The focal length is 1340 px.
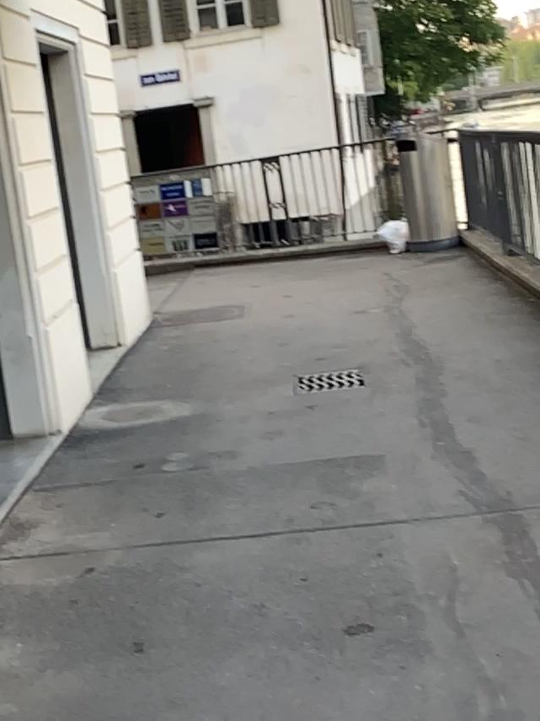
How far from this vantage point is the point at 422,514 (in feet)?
15.9

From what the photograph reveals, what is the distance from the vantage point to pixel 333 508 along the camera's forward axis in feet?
16.6

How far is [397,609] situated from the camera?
3.98 m

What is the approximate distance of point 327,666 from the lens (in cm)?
364
